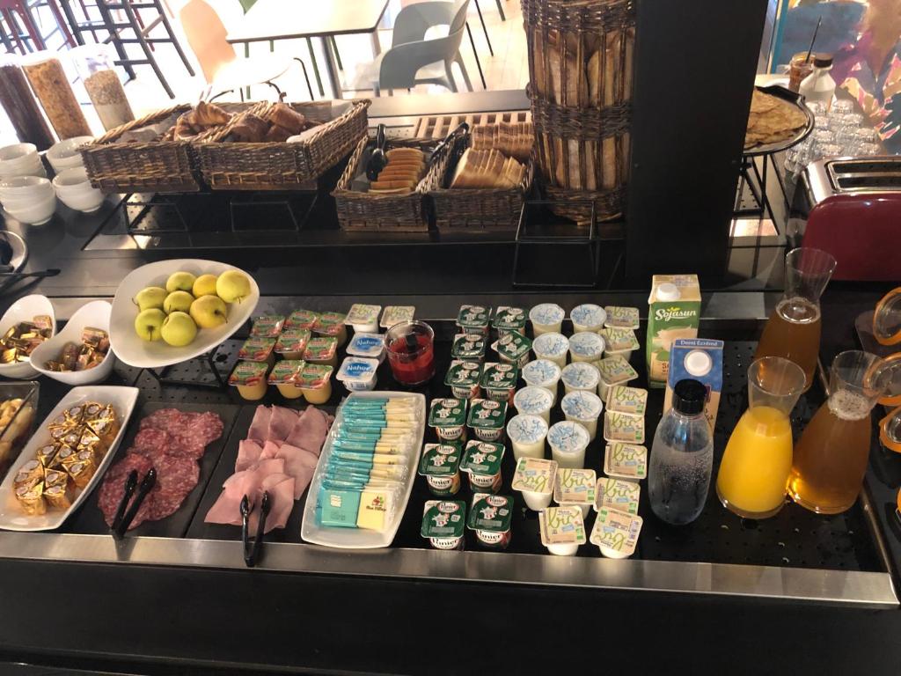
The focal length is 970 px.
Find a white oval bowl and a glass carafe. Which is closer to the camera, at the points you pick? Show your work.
White oval bowl: at (74, 335), depth ~ 192.4 cm
Glass carafe: at (761, 442), depth ~ 139.9 cm
Depths: 139.9 < 192.4
Closer: glass carafe
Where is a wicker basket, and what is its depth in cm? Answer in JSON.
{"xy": [282, 155], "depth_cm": 202.0}
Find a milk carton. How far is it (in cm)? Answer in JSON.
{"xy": [670, 320], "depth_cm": 159.9}
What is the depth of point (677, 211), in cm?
178.2
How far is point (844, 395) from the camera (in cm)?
138.8
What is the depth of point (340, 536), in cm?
152.6
